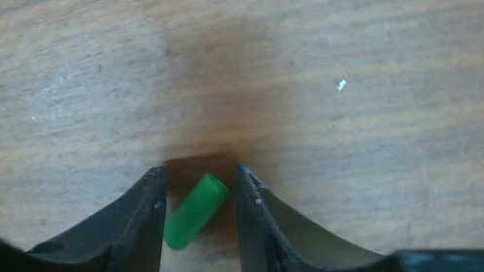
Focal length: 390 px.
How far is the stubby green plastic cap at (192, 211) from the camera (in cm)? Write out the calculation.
True size ~ 1.2 cm
Edges: (182, 203), (205, 222)
Size in pixels = sqrt((205 - 182)**2 + (222 - 203)**2) = 30 px
Distance = focal length * true size / size in pixels = 390 * 1.2 / 30 = 15.6 cm
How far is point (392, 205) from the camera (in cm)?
14.9
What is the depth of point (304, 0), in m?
0.140
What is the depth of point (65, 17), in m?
0.147
